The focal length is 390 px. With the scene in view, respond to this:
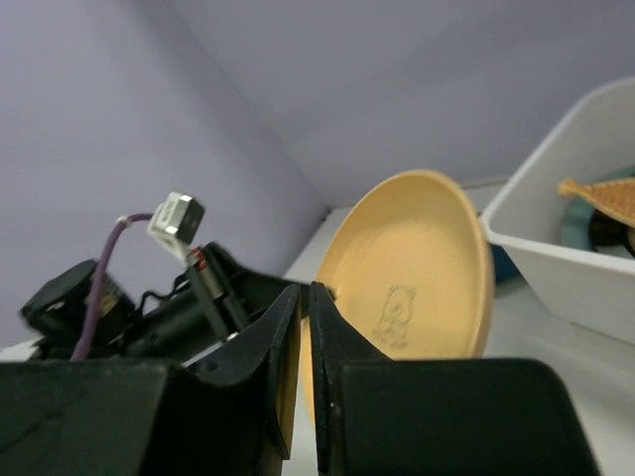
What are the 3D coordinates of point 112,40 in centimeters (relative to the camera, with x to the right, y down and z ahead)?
(-41.5, -40.3, 77.7)

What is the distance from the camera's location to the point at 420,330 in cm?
23.7

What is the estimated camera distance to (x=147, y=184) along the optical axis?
32.28 inches

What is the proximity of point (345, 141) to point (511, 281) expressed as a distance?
514mm

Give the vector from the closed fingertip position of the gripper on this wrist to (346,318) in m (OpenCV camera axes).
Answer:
(0.013, 0.002, -0.044)

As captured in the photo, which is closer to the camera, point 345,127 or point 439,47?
point 439,47

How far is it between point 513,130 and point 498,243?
0.374m

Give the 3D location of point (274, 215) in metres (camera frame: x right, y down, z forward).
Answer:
(-0.117, -0.065, 1.019)

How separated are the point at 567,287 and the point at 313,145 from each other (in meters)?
0.717

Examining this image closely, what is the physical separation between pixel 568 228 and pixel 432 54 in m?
0.372

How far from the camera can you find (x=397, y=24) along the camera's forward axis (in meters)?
0.644

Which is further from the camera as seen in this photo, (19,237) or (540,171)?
(19,237)

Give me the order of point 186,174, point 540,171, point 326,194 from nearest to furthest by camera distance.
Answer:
1. point 540,171
2. point 186,174
3. point 326,194

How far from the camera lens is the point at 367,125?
0.844m

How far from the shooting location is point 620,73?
52.6cm

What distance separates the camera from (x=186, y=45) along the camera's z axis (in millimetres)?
874

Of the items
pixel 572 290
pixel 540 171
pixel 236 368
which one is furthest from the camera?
pixel 540 171

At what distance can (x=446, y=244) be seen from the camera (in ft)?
0.809

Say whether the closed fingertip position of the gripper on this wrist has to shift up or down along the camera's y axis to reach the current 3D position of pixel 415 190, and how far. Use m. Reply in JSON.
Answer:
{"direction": "up", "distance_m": 0.056}

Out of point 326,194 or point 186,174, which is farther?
point 326,194

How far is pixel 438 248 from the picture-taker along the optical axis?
255 mm

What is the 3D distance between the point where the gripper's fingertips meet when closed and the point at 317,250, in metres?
0.806

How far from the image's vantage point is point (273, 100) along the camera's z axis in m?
0.942

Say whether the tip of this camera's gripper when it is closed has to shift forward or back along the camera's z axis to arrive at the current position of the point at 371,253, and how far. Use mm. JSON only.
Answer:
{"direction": "forward", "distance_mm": 185}

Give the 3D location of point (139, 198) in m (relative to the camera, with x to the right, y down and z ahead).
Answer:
(-0.373, -0.087, 0.810)

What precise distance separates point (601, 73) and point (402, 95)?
0.314 metres

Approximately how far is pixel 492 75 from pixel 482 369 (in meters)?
0.700
